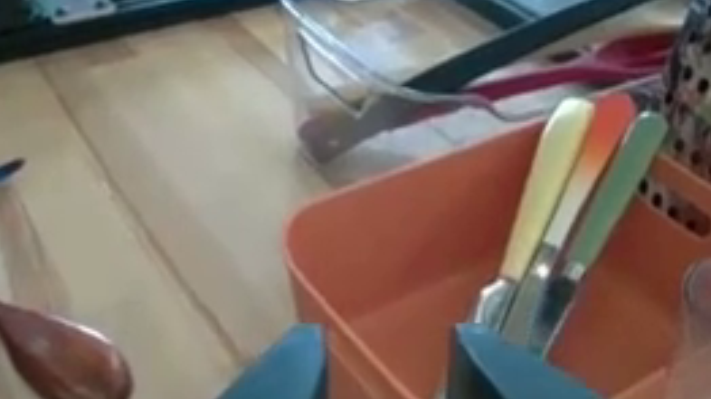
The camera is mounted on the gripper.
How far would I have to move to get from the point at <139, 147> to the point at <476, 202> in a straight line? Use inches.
9.1

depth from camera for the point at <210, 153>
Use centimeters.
56.7

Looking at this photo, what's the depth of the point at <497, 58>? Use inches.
21.1

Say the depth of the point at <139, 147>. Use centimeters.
56.8

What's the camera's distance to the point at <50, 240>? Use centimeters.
49.1

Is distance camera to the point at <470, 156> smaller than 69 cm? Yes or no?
Yes

